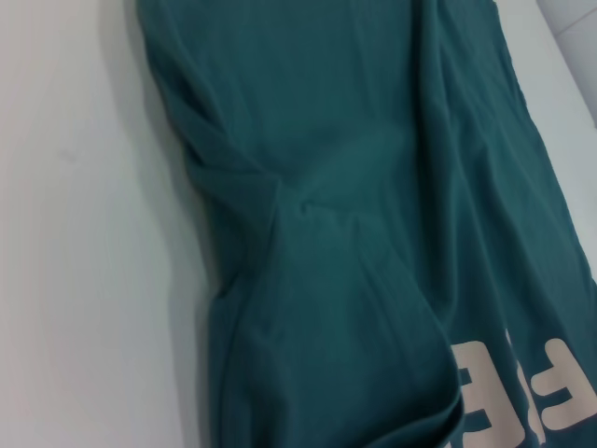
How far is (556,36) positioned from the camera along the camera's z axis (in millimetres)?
913

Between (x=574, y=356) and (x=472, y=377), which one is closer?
(x=472, y=377)

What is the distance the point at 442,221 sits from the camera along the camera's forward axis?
1.013ft

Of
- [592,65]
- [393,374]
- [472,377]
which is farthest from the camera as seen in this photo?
[592,65]

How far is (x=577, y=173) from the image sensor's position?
0.628 metres

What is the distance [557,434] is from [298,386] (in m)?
0.216

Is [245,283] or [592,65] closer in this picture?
[245,283]

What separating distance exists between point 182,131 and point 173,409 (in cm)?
9.9

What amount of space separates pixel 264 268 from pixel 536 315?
0.239 metres

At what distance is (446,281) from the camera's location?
0.952 ft

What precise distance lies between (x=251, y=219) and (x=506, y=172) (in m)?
0.309

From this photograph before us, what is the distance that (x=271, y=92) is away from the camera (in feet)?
0.888

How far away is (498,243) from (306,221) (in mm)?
200

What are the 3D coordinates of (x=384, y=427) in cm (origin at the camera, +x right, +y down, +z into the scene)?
(3.5, 7.5, 21.6)

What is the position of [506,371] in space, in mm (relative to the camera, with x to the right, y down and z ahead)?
(107, 71, 286)

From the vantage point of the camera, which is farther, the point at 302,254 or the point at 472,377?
the point at 472,377

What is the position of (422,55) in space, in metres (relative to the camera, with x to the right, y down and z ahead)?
(0.092, -0.123, 0.407)

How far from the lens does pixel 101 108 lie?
20.1 centimetres

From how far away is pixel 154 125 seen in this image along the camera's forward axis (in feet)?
0.708

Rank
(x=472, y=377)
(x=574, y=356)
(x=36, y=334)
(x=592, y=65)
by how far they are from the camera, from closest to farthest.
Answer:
(x=36, y=334) < (x=472, y=377) < (x=574, y=356) < (x=592, y=65)

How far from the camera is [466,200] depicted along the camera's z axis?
0.328 m

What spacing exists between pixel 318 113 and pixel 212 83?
0.253ft

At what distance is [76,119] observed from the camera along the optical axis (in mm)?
192
